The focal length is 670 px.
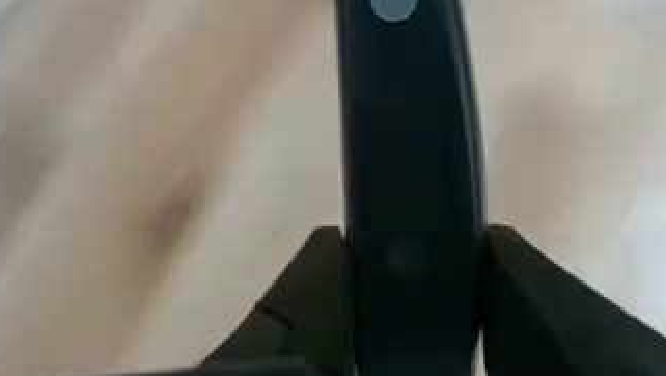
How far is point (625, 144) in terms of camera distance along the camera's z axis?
0.280 meters

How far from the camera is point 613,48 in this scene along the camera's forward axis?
284mm

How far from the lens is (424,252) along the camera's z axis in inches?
3.48

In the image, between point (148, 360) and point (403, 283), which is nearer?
point (403, 283)

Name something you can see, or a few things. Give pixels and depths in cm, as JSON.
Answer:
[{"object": "black-handled steel knife", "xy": [405, 77], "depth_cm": 8.6}]

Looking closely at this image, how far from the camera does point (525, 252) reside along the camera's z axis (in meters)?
0.093

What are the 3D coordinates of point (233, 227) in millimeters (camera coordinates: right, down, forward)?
(-31, 12, 214)

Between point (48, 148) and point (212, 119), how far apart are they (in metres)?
0.048

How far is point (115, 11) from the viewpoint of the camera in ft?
0.682

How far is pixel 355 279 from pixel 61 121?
141mm

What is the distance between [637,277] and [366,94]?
0.230m

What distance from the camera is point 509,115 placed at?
259 millimetres

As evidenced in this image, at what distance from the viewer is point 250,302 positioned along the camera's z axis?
214 millimetres

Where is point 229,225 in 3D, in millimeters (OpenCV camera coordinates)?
(-32, 11, 214)

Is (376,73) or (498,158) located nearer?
(376,73)

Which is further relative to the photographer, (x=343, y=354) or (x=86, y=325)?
(x=86, y=325)

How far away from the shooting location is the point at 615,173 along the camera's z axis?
0.905ft

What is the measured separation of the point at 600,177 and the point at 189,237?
168 mm
